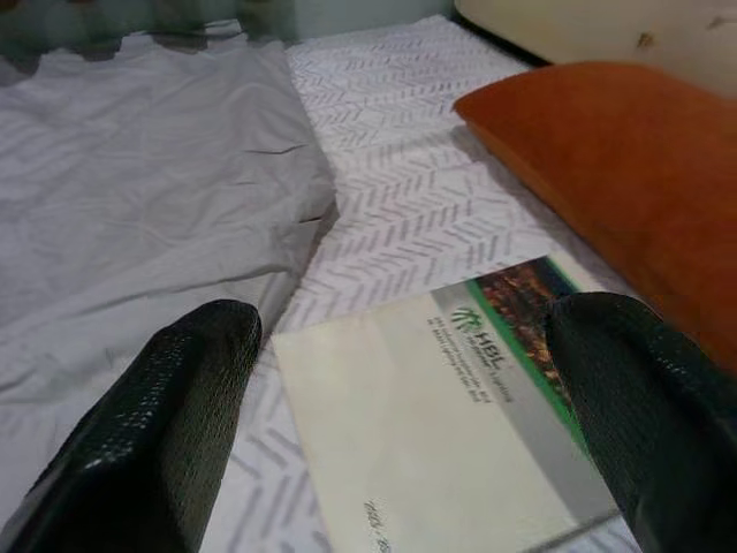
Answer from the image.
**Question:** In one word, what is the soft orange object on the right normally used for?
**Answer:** Cushioning

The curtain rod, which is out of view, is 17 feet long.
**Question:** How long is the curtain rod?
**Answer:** 17 feet long

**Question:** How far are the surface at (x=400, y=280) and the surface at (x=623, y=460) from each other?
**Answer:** About 34.6 cm.

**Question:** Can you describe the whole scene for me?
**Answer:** Two dark gripper fingers reach in from the bottom corners over a surface covered in white fabric with a grey dash pattern. A flat cream item with a grey and green printed band lies between them, with a plain grey cloth spread out to the left. An orange cushion rests on the right, and part of a cream padded surface shows behind it.

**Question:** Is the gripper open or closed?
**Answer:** The gripper is open, with a wide gap between its two dark fingers.

